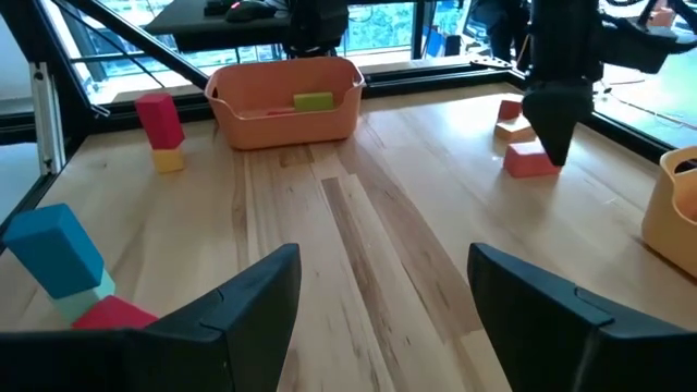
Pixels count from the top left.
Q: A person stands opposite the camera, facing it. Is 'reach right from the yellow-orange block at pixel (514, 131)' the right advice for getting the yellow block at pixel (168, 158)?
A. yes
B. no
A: A. yes
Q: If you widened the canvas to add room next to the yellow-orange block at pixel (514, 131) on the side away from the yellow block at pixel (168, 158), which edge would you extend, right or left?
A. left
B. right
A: B. right
